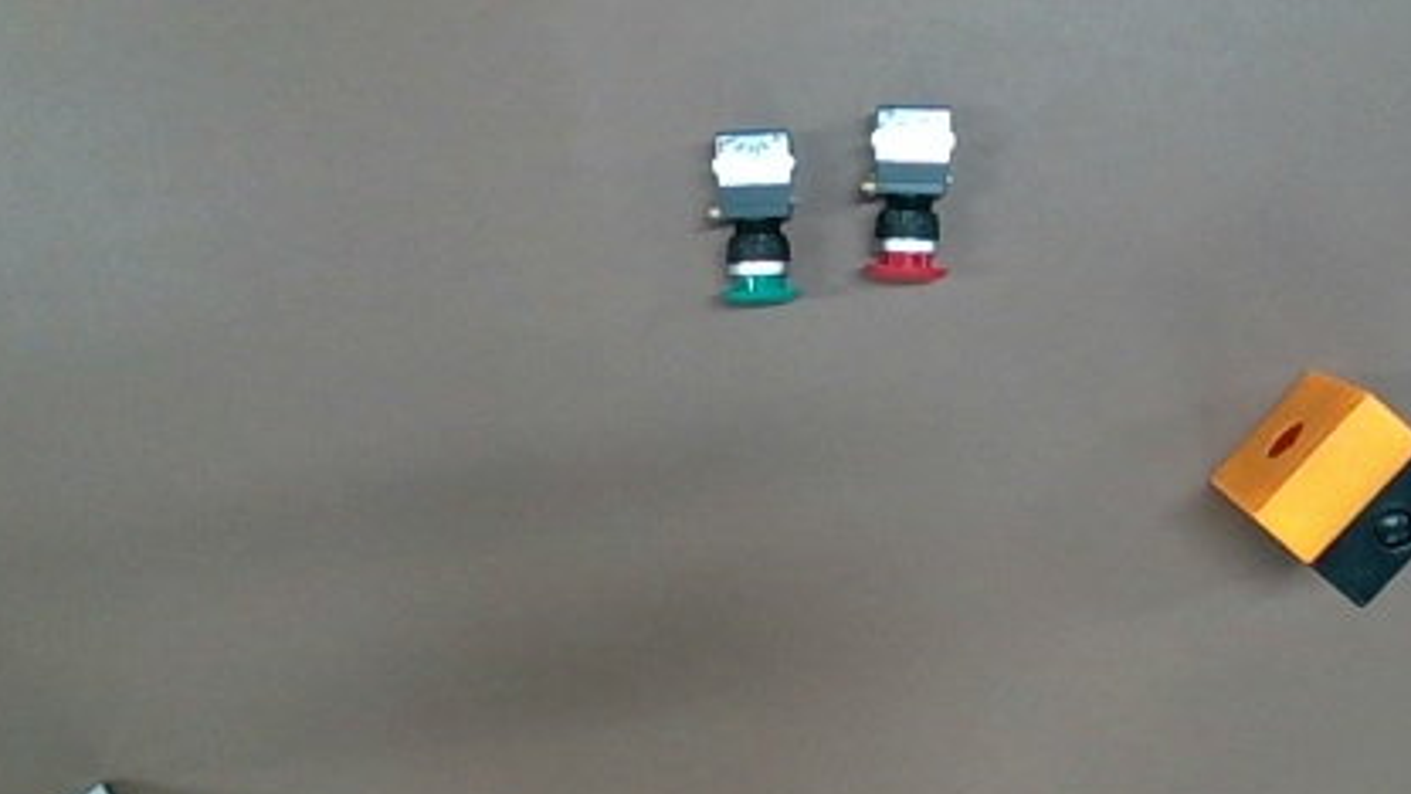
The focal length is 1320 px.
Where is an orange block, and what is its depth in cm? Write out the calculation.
Pixel: (1331, 446)
Endpoints: (1259, 523), (1375, 399)
Size in the image = √((1375 − 1259)² + (523 − 399)²) = 170 px
Physical size ≈ 7.1 cm
Depth = focal length × physical size ÷ size in the image = 1320 × 7.1 ÷ 170 = 55.1 cm
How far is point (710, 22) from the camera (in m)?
0.610
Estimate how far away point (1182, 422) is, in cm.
63.4
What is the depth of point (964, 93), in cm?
61.1
